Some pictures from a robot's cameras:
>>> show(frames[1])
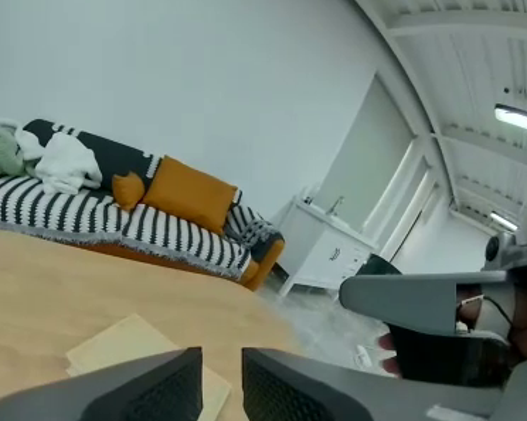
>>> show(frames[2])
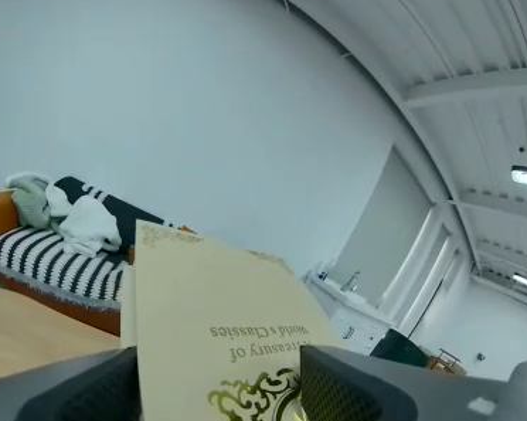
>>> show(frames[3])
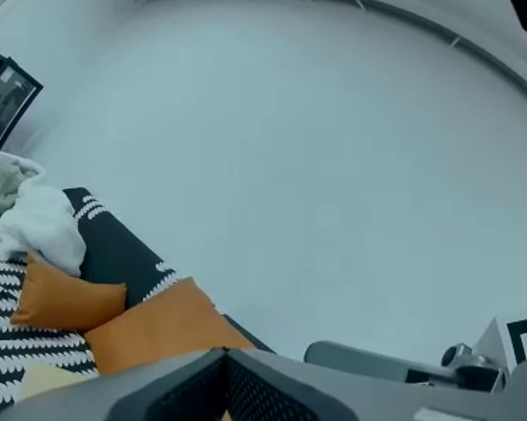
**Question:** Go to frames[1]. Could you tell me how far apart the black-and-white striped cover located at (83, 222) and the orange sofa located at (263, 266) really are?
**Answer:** ~0.96 m

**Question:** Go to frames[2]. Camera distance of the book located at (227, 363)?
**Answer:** Roughly 0.08 m from the viewpoint.

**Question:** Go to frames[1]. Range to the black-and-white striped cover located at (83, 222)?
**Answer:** Approximately 0.68 m.

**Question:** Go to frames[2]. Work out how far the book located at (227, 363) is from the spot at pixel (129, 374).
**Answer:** 0.04 m or so.

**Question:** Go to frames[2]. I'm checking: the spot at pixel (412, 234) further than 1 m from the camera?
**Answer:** yes

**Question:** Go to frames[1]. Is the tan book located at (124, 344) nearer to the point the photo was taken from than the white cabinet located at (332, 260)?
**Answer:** yes

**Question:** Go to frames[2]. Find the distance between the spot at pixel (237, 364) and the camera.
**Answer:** I'd say 0.08 m.

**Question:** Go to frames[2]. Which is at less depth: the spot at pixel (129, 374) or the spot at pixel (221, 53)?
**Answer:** The closer one is the spot at pixel (129, 374).

